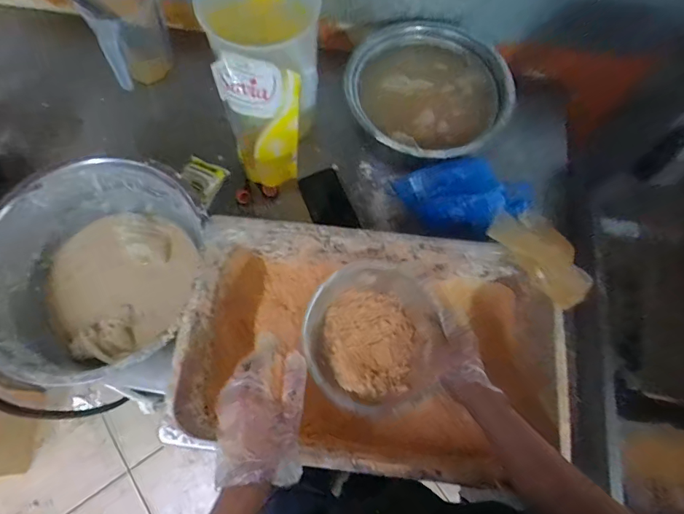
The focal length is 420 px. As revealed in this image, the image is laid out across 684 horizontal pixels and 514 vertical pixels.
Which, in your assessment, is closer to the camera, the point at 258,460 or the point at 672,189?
the point at 258,460

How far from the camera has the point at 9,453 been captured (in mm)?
1361

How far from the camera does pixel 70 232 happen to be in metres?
0.758

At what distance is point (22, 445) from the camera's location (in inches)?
54.05

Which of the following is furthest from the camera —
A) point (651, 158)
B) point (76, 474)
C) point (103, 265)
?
point (76, 474)

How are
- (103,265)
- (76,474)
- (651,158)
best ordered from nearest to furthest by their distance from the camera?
1. (651,158)
2. (103,265)
3. (76,474)

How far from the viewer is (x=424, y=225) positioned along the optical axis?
0.786 m

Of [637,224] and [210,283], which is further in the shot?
[637,224]

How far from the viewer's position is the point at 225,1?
725 mm

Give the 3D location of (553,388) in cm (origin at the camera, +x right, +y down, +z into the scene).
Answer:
(28.4, 17.8, 57.4)

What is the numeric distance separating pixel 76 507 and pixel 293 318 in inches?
46.94

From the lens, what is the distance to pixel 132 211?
79.7 cm

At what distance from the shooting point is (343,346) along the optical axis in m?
0.608

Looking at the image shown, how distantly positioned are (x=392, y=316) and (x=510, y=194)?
296mm

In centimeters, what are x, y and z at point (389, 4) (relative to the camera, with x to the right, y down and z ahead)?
(9.7, -51.7, 88.0)

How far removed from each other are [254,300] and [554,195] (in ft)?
2.132

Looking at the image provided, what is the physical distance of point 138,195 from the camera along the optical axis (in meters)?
0.778

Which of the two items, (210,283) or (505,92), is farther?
(505,92)

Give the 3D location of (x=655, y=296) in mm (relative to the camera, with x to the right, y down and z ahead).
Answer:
(530, 67, 729)

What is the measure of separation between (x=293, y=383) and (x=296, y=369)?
1.8 centimetres

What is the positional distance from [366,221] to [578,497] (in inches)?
21.30

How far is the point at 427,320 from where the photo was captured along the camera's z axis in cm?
65.1

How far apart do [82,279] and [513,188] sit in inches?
30.24
